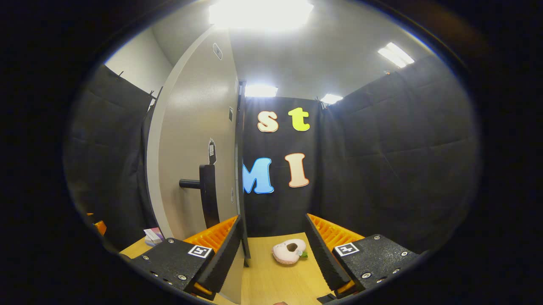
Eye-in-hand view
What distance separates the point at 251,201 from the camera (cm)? approx. 89.5 cm
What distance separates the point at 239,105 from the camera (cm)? approx. 43.4 cm
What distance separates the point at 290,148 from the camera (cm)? approx. 102.5 cm
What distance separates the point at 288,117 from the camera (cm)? approx. 110.2 cm
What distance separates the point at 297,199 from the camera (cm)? approx. 93.2 cm
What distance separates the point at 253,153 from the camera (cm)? approx. 97.8 cm
